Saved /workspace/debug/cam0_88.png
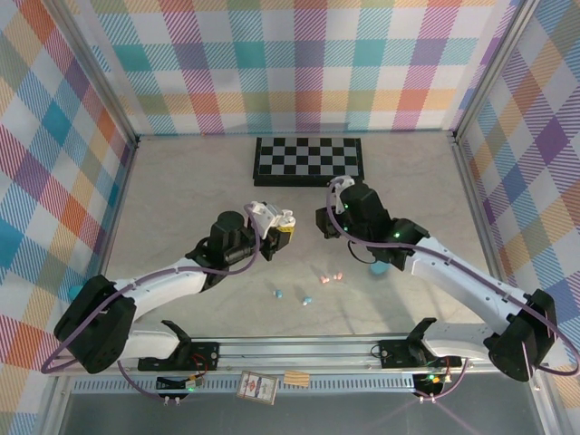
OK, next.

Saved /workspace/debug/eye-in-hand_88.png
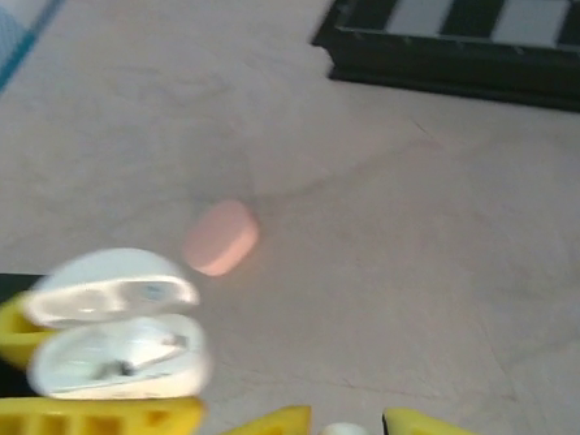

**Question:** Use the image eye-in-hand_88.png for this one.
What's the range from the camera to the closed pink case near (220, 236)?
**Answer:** 14.6 inches.

